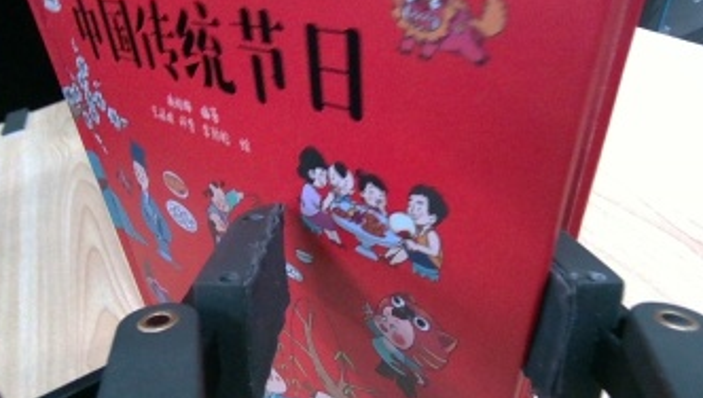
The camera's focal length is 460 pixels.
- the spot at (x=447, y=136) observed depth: 6.7 cm.
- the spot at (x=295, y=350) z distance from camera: 14.0 cm.
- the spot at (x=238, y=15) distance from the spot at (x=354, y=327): 6.8 cm.
